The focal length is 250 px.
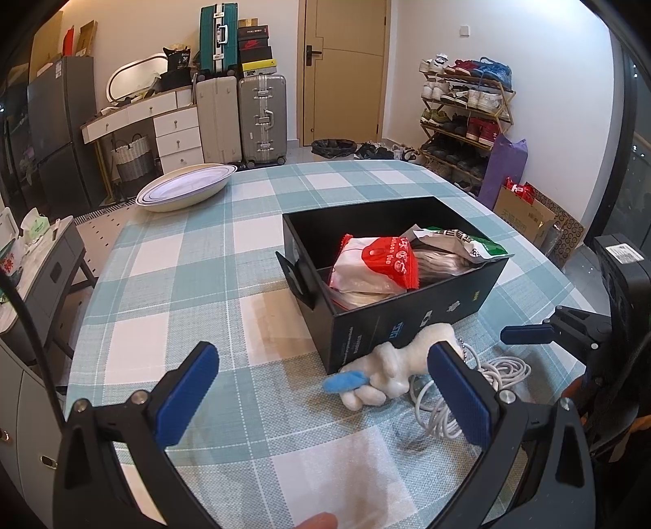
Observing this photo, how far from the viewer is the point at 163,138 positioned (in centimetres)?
136.6

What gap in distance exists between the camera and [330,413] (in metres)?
0.157

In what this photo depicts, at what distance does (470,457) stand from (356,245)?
0.624ft

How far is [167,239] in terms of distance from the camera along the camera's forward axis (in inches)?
12.04

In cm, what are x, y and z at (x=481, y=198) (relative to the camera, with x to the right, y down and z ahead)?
(94.0, -43.3, 124.0)

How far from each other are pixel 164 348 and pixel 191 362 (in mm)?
131

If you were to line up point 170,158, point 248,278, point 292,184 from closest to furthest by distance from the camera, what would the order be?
point 248,278
point 292,184
point 170,158

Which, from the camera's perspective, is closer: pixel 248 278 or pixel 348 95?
pixel 248 278

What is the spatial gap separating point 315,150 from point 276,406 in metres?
1.327

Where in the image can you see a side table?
(36,260)

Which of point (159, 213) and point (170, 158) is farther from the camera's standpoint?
point (170, 158)

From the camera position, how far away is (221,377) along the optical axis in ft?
0.562

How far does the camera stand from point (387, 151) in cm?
184.1

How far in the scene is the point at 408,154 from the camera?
189.1 cm

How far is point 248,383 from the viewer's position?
0.559ft

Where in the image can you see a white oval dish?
[185, 191]

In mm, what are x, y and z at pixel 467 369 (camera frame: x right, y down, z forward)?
(58, 40, 84)

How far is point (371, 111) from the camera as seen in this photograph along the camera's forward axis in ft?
7.287

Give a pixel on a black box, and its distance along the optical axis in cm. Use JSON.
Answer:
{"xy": [410, 321], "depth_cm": 17.0}

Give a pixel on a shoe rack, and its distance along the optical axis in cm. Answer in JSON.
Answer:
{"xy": [463, 117], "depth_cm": 126.7}

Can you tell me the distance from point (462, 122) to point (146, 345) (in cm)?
187.5
